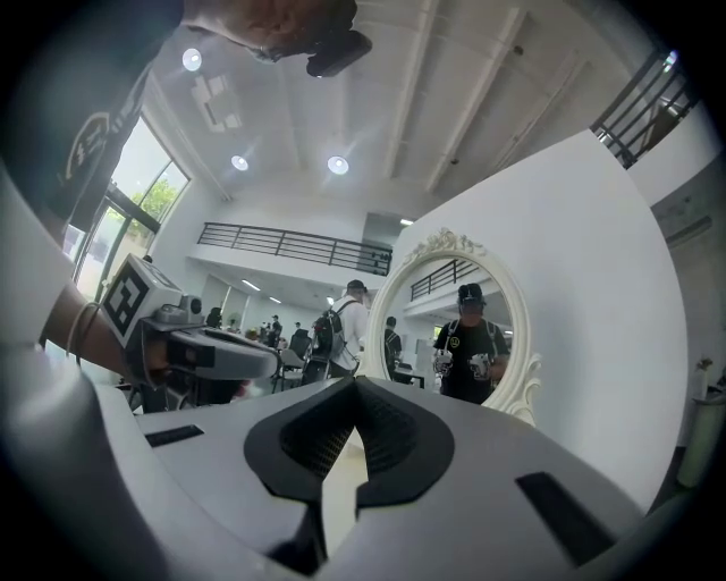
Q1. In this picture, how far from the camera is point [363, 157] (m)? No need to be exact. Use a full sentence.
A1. Point [363, 157] sits 3.8 m from the camera.

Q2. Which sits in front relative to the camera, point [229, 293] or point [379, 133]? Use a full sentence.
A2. Between point [229, 293] and point [379, 133], the one more in the foreground is point [379, 133].

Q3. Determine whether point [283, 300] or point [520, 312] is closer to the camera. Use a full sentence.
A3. Of point [283, 300] and point [520, 312], the lower depth value goes to point [520, 312].

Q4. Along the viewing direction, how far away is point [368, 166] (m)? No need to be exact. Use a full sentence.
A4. The camera is separated from point [368, 166] by 4.0 m.

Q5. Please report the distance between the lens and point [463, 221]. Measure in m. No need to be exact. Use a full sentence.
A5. The depth at point [463, 221] is 1.2 m.

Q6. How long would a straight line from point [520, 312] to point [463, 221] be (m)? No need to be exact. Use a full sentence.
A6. The Euclidean distance from point [520, 312] to point [463, 221] measures 1.1 m.

